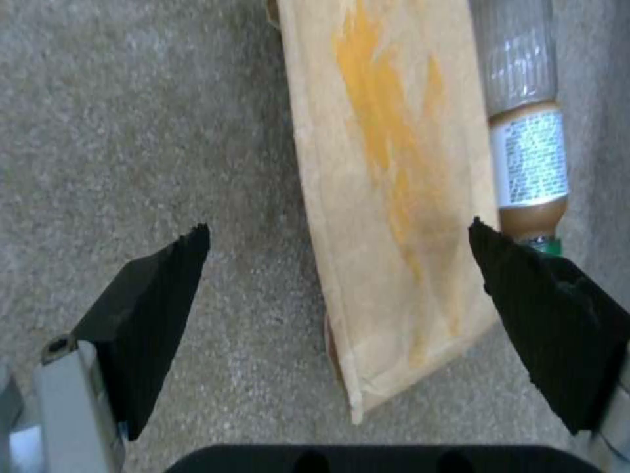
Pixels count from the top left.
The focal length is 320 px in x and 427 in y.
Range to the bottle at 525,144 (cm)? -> 21.7 cm.
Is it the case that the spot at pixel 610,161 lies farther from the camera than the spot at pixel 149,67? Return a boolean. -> True
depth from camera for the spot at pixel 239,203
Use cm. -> 16.1 cm.
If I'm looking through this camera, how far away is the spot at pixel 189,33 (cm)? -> 15.1 cm.
